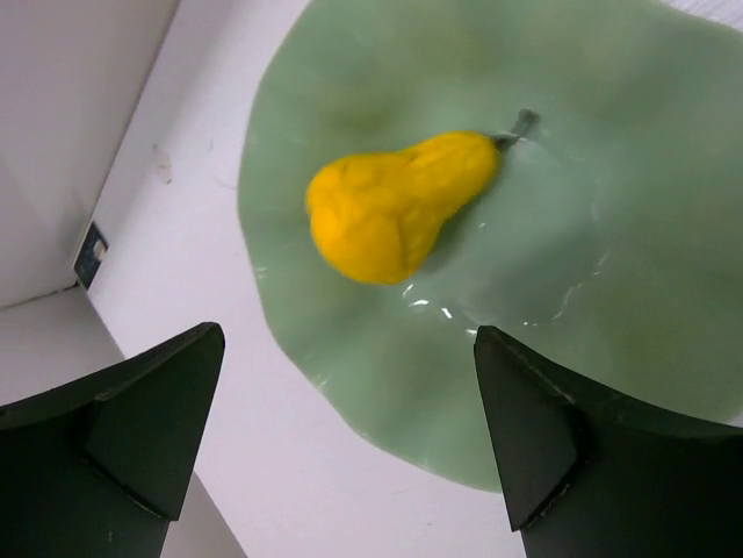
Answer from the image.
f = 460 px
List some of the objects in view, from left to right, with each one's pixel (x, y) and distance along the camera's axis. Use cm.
1. yellow pear: [376, 217], 18.5 cm
2. green plate: [608, 243], 19.9 cm

